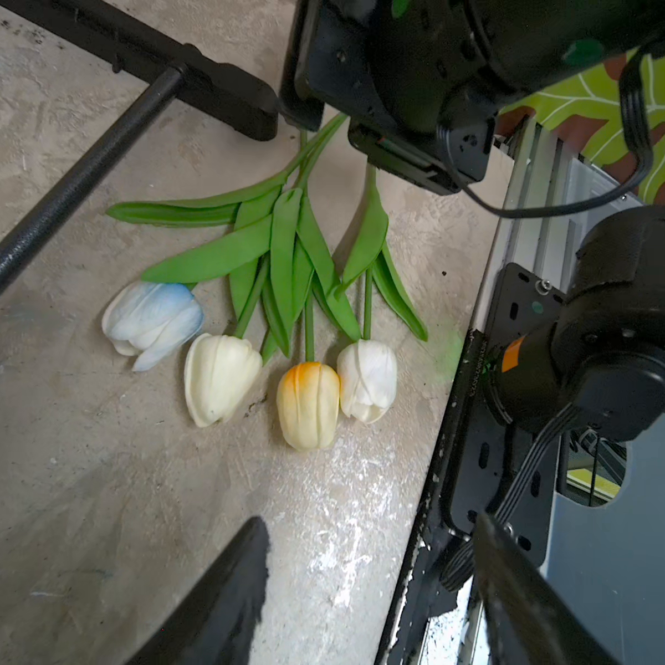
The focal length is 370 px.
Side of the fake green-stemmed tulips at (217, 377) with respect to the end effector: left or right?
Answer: That's left.
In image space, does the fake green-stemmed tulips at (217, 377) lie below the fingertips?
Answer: No.
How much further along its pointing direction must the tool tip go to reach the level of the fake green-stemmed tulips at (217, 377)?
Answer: 9.1 centimeters along the approach axis.
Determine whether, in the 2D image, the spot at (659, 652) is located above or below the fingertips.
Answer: In the 2D image, the spot at (659, 652) is below the fingertips.
